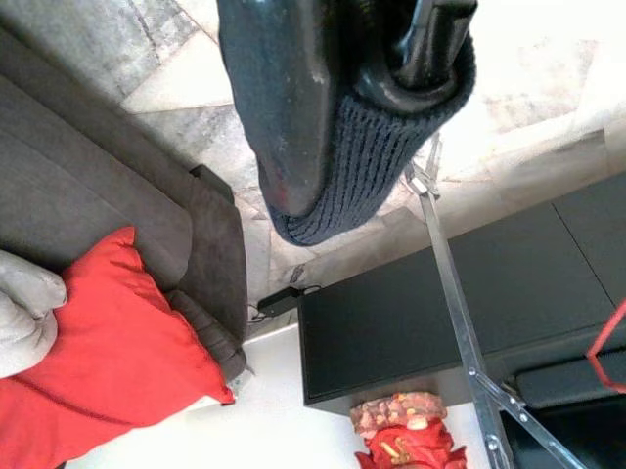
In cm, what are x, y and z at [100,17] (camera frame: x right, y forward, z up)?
(-39.2, 72.1, 40.6)

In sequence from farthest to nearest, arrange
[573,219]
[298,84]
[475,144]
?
[475,144]
[573,219]
[298,84]

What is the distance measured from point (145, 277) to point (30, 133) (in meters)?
0.267

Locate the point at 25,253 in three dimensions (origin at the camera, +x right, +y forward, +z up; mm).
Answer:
(-427, 579, -25)

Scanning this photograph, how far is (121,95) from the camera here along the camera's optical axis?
2.761ft

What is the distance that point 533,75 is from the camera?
889 millimetres

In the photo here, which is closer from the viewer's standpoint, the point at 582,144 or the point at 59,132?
the point at 59,132

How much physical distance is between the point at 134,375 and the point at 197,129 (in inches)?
22.07

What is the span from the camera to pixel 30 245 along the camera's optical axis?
1.902 feet

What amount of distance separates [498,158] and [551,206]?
236 millimetres

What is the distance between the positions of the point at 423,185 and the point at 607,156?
769 mm

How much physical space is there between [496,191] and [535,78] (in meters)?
0.380

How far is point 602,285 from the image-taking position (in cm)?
78.5

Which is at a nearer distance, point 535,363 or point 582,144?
point 535,363

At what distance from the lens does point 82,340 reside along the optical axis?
613mm

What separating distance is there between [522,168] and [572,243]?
1.175 feet

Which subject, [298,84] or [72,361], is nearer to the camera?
[298,84]

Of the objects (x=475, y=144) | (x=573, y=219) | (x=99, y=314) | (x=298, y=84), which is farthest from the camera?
(x=475, y=144)

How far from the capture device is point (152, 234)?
0.699 metres

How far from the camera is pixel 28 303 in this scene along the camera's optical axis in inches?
21.44

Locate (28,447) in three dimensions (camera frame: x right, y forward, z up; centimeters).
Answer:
(-51.3, 70.3, -38.3)

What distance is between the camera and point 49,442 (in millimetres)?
698

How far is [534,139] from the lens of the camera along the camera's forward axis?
104.5cm
